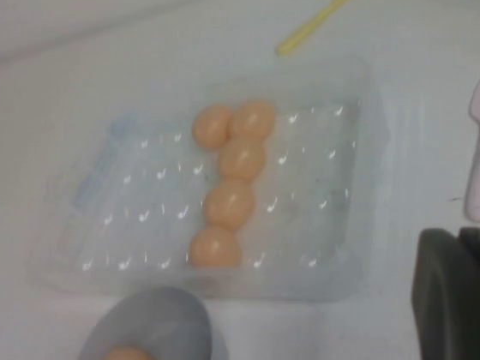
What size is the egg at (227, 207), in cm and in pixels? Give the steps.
Actual span ≈ 4.5 cm
Edge pixels: (223, 227), (235, 180)
Apparent span = √((235 - 223)² + (227 - 180)²) = 49 px
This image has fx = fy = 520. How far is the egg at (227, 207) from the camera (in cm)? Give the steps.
Distance = focal length × actual span / apparent span = 520 × 4.5 / 49 = 47.8 cm
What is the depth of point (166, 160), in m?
0.584
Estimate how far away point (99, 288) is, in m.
0.502
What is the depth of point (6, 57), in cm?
107.8
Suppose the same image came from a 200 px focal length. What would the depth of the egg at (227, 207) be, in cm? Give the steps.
Distance = focal length × actual span / apparent span = 200 × 4.5 / 49 = 18.4 cm
